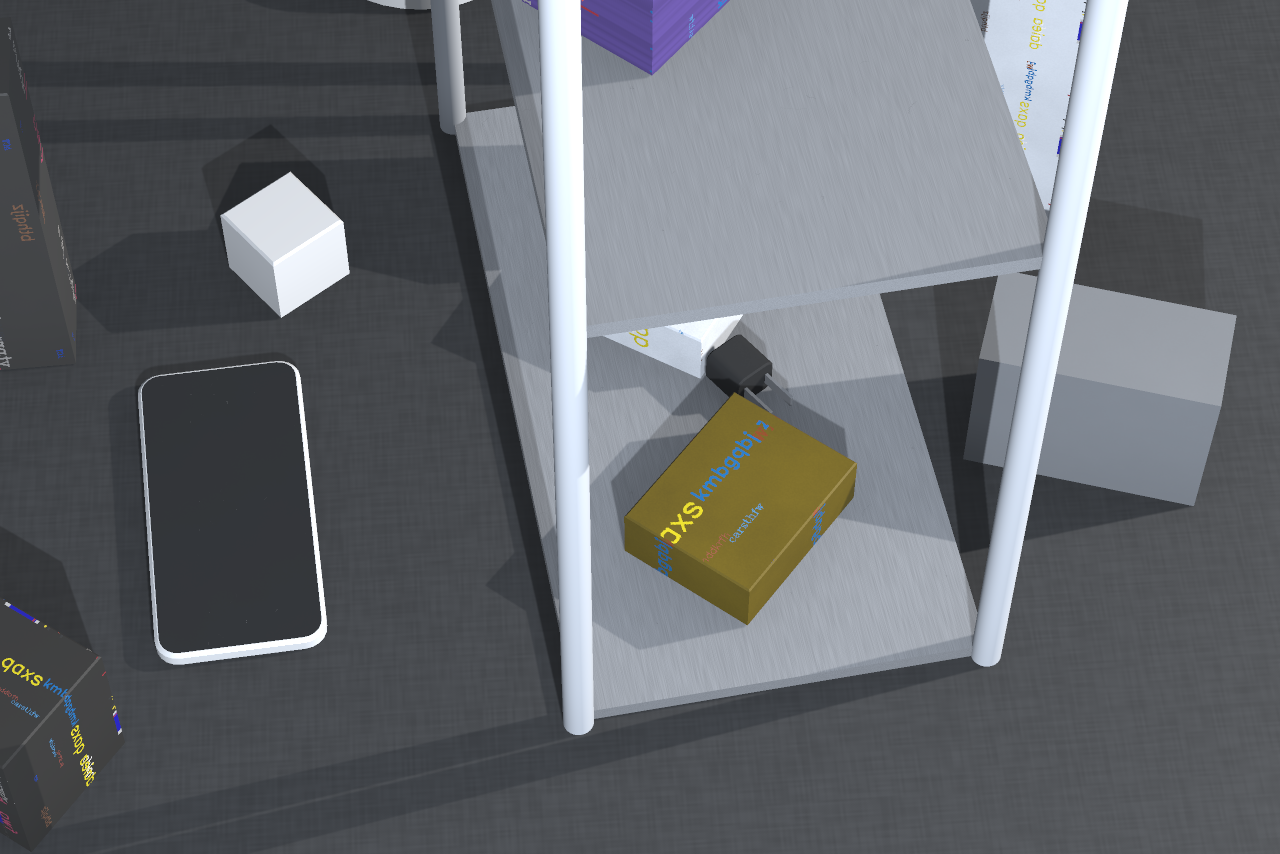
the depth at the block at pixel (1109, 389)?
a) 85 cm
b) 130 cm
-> b
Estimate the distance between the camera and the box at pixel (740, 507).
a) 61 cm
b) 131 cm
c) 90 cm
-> b
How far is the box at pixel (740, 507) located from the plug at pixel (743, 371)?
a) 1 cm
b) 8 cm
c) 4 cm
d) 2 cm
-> b
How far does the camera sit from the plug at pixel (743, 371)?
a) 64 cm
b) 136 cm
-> b
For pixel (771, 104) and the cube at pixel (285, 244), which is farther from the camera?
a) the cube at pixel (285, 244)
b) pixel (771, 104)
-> a
